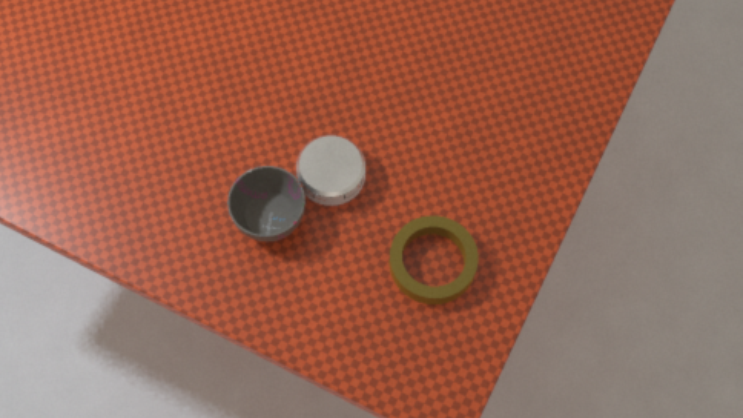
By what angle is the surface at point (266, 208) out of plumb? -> ~90°.
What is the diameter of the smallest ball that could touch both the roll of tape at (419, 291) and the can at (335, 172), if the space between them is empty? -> ~7.6 cm.
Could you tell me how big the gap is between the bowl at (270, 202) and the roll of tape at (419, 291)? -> ~11.2 cm.
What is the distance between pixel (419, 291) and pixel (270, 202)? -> ~21.9 cm.
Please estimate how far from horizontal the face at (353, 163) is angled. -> ~3°.
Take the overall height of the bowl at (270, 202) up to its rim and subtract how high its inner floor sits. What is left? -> ~4.0 cm.
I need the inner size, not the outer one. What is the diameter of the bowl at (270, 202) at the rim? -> ~8.8 cm.
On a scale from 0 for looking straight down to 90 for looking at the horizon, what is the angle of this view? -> ~24°.
